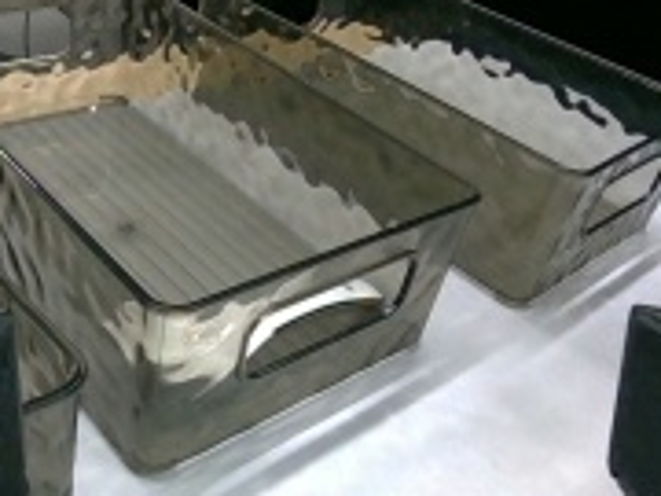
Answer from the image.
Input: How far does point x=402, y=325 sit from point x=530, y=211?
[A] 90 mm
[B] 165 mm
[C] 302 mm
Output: A
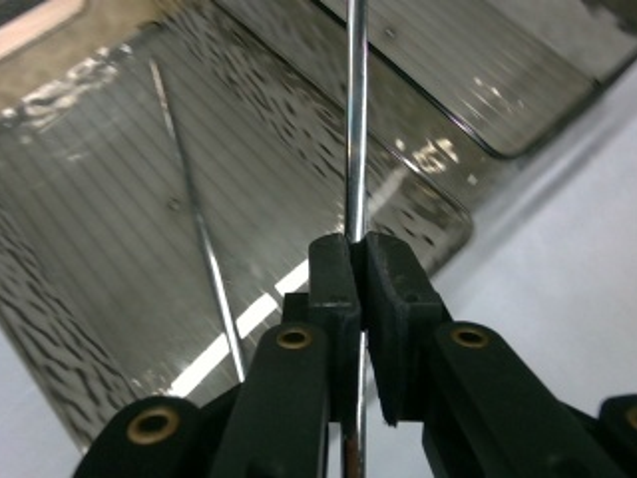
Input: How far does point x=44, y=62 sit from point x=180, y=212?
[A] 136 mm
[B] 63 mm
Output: A
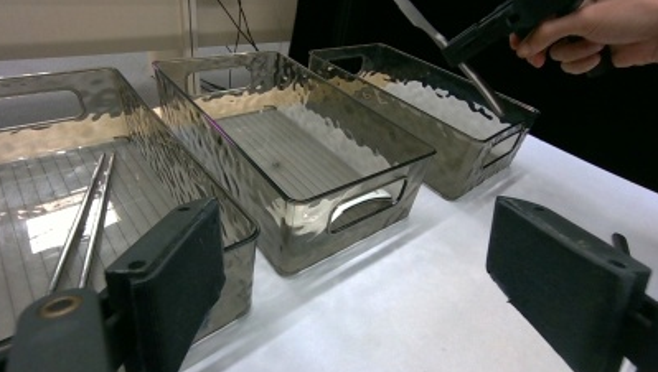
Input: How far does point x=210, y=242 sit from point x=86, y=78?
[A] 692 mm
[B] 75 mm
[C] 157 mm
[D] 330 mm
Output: D
